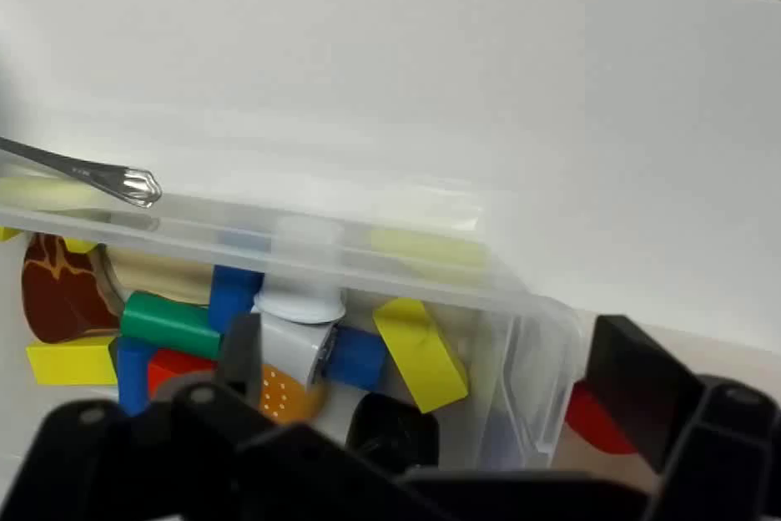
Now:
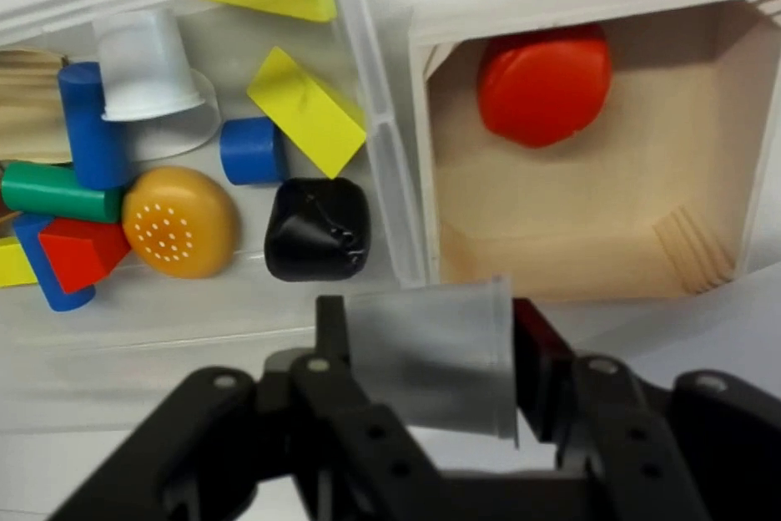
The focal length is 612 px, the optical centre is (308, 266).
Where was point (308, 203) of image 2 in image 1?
[399, 427]
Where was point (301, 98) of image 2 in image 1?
[421, 341]
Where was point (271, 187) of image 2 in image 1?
[359, 391]
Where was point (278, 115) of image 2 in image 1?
[393, 344]
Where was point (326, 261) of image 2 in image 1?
hidden
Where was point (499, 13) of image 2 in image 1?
hidden
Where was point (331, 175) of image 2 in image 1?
[423, 410]
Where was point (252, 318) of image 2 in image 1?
hidden
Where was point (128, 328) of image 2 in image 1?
hidden
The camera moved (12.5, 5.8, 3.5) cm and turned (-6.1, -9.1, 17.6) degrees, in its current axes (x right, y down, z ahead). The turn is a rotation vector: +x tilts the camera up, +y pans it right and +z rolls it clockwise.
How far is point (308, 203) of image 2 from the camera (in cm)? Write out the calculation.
In image 1: (399, 427)
Lens distortion: small
Corrected for the turn = (399, 427) rotated by (6.1, 9.1, -17.6) degrees = (534, 315)
Shift in x = 534 − 308 = 226 px
Pixels from centre = 534 − 308 = 226 px
Depth = (focal length × move right − pixels from centre × move ahead) ÷ shift = (612 × 12.5 − 226 × 3.5) ÷ 226 = (7650 − 791) ÷ 226 = 6859 ÷ 226 = 30.3 cm
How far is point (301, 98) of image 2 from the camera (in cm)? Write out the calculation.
In image 1: (421, 341)
Lens distortion: small
Corrected for the turn = (421, 341) rotated by (6.1, 9.1, -17.6) degrees = (532, 224)
Shift in x = 532 − 301 = 231 px
Pixels from centre = 532 − 308 = 224 px
Depth = (focal length × move right − pixels from centre × move ahead) ÷ shift = (612 × 12.5 − 224 × 3.5) ÷ 231 = (7650 − 784) ÷ 231 = 6866 ÷ 231 = 29.7 cm
